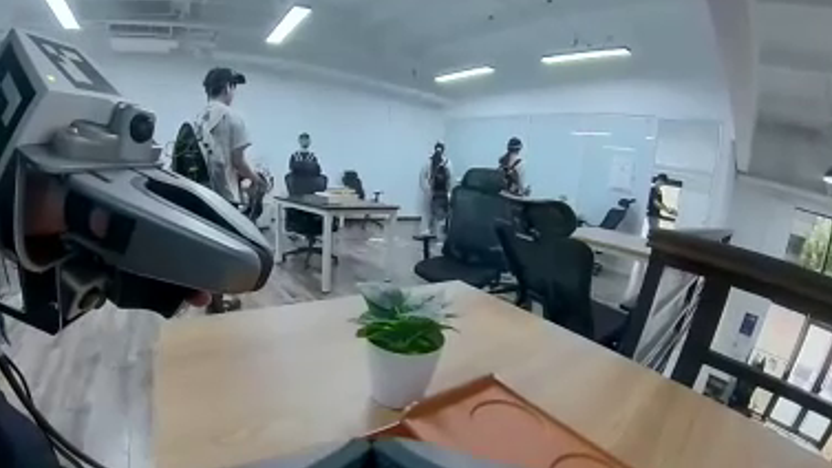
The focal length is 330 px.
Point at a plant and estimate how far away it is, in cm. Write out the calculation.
Pixel: (402, 321)
Edge pixels: (363, 315), (451, 327)
Apparent size = √((451 - 363)² + (327 - 315)²) = 89 px
Actual size ≈ 11.3 cm
Depth = focal length × actual size / apparent size = 330 × 11.3 / 89 = 41.9 cm
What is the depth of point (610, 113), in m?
3.90
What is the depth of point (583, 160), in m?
4.28
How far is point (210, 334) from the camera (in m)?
0.59
